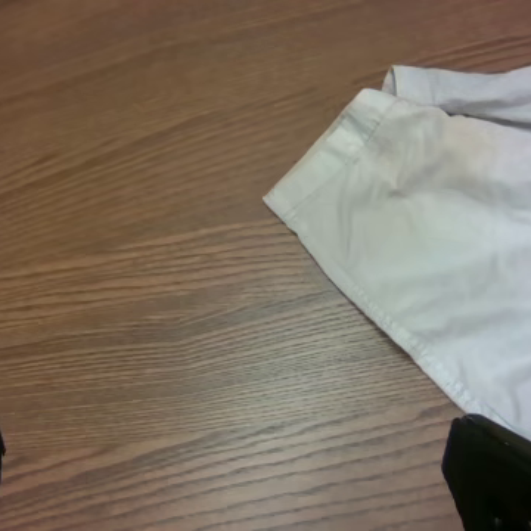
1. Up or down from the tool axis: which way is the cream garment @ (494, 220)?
down
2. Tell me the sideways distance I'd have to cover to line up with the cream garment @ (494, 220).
right 19.3cm
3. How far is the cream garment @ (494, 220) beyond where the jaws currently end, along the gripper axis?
25.2cm
